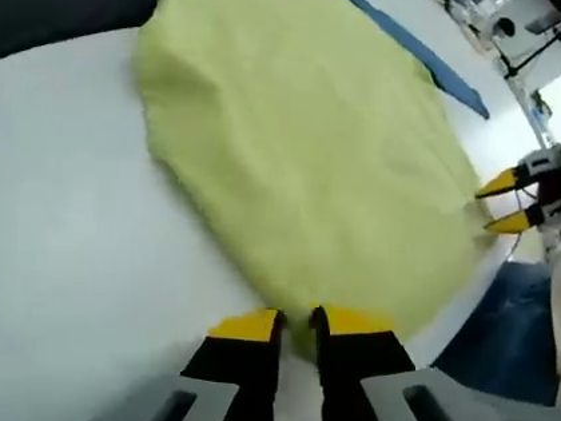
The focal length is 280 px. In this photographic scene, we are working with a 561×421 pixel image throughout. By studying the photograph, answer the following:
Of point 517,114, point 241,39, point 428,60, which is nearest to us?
point 241,39

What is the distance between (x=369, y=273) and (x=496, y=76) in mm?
1399

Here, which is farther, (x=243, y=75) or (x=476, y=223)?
(x=476, y=223)

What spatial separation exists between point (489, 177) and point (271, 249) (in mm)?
377

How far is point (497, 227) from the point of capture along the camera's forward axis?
8.80 inches

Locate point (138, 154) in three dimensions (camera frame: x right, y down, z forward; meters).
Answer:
(-0.068, -0.025, 0.120)

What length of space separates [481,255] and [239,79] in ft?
0.949

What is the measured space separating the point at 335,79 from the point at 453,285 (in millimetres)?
202

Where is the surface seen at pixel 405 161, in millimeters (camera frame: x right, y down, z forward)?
(106, -40, 221)

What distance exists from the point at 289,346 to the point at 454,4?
1554 millimetres

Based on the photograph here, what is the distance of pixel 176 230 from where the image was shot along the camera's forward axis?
0.394 feet

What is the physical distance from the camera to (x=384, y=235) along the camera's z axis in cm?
18.0

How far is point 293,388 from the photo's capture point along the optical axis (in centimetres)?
12.1

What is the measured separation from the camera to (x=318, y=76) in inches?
7.89

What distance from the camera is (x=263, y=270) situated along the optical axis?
0.131 metres

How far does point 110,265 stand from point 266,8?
22.8cm

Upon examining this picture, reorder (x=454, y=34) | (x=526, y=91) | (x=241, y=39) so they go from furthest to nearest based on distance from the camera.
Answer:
1. (x=526, y=91)
2. (x=454, y=34)
3. (x=241, y=39)

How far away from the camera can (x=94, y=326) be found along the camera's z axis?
0.090 metres

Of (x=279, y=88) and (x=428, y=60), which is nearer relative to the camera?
(x=279, y=88)

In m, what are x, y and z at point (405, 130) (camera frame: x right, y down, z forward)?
(0.117, -0.073, 0.240)

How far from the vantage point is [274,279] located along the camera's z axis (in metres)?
0.132

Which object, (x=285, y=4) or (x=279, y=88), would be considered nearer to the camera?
(x=279, y=88)

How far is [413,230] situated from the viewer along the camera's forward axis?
19.7 centimetres
